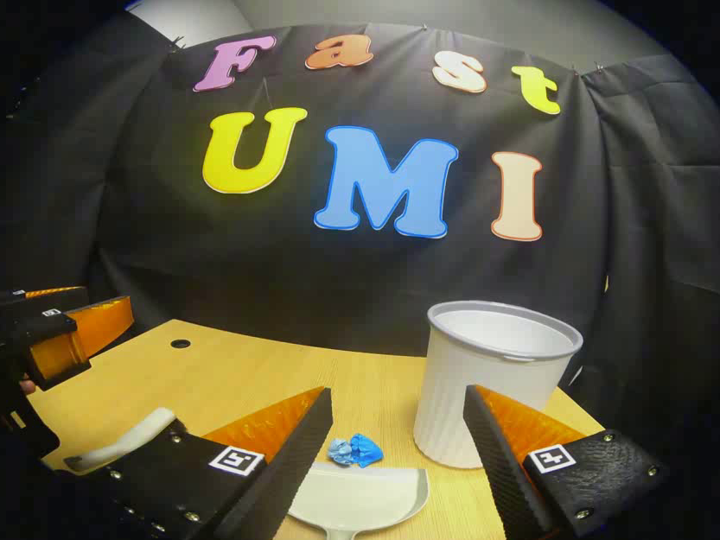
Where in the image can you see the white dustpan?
(360, 498)

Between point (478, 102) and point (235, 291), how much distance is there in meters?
0.94

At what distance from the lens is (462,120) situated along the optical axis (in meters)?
0.66

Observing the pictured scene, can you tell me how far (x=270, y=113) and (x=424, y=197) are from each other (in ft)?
1.76

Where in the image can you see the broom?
(124,439)

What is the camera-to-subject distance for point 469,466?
0.29m

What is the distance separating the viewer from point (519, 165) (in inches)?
26.02

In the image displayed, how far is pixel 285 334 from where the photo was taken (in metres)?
0.71

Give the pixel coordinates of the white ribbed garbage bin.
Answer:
[488,381]

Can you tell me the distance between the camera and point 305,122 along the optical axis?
2.183 feet

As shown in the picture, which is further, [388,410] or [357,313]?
[357,313]

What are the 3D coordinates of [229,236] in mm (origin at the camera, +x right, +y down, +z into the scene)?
(-357, -102, 689)

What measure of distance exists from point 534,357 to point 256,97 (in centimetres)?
97.1

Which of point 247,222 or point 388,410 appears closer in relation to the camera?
point 388,410

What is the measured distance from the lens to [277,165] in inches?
26.70

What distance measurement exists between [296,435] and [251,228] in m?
0.68

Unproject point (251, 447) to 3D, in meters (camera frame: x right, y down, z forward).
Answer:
(-0.044, 0.073, 0.077)

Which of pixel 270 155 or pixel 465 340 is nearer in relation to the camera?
pixel 465 340

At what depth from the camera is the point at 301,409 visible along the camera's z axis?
115 mm

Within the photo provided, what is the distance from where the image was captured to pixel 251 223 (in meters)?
0.69
